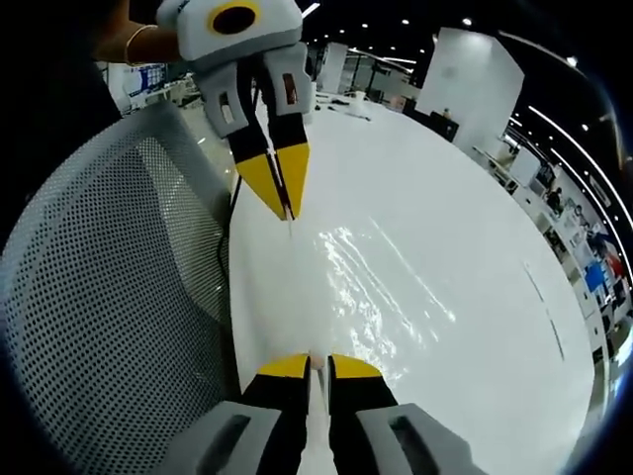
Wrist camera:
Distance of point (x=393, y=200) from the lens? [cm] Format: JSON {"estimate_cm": 32.4}
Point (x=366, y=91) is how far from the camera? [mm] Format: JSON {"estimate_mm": 4212}
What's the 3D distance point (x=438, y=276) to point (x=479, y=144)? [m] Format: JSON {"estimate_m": 2.503}
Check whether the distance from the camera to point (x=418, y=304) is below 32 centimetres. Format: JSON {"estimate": true}
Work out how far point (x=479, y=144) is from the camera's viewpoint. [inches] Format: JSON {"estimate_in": 62.7}
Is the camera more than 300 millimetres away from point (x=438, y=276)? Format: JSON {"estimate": false}
